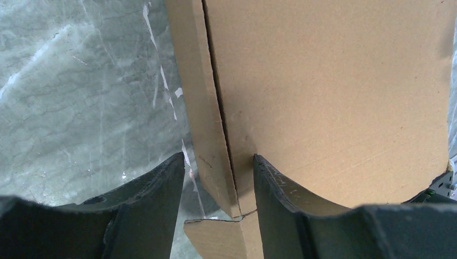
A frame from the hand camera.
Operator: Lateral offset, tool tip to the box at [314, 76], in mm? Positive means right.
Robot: +65
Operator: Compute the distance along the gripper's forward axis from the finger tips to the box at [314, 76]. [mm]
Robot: 47
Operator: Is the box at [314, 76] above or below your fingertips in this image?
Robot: above
